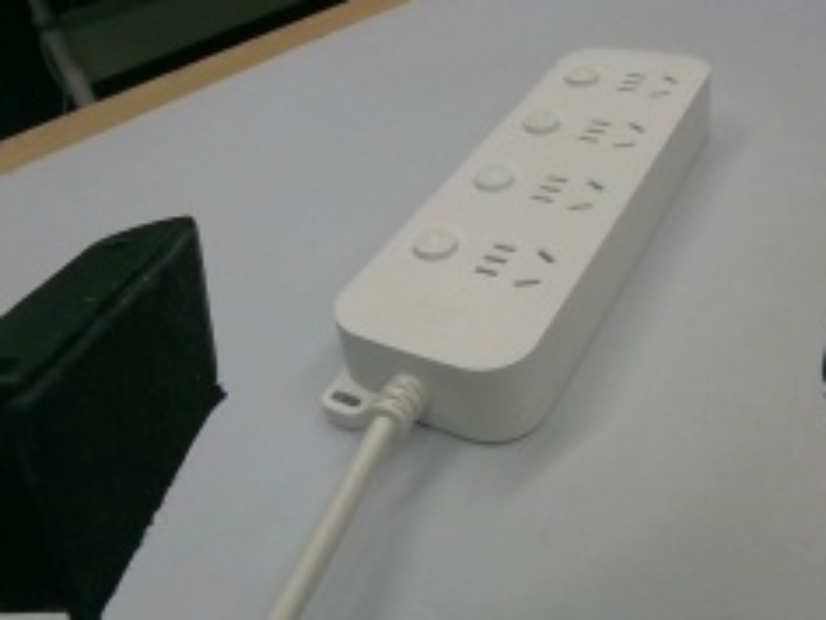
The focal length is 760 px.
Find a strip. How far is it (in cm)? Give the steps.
Position in the image: (537, 222)
Endpoints: (452, 177), (625, 277)
Size in the image = √((625 − 452)² + (277 − 177)²) = 200 px
Physical size ≈ 7.5 cm
Depth = focal length × physical size ÷ size in the image = 760 × 7.5 ÷ 200 = 28.5 cm
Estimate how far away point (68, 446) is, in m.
0.07
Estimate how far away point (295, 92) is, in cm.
44.5
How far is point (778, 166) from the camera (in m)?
0.32
